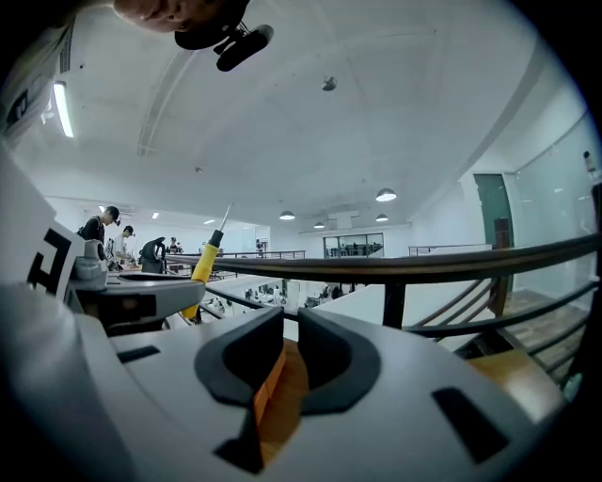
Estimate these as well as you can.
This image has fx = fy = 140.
<question>Depth estimate for the point at (251, 139), please.</question>
<answer>about 8 feet</answer>
<question>Checking: how far is the point at (337, 186) from my camera right now?</question>
<answer>about 13 feet</answer>
<question>Can you tell me which is farther away, the point at (201, 142) or the screwdriver at (204, 264)?</question>
<answer>the point at (201, 142)</answer>
<question>Depth reading at the point at (217, 127)?</question>
<answer>about 6 feet</answer>
<question>Depth estimate for the point at (244, 165), please.</question>
<answer>about 10 feet</answer>
<question>What's the camera's distance to the point at (198, 135)?</question>
<answer>about 6 feet</answer>
<question>Depth to the point at (292, 287), please.</question>
<answer>about 20 feet</answer>
